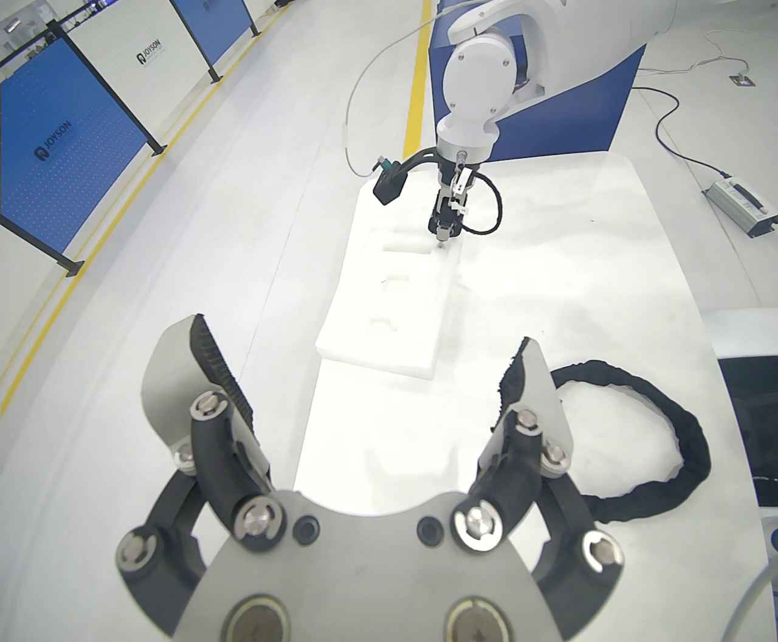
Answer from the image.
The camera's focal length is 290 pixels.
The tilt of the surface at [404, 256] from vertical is 87°.
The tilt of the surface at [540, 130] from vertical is 0°.
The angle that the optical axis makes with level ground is 58°.
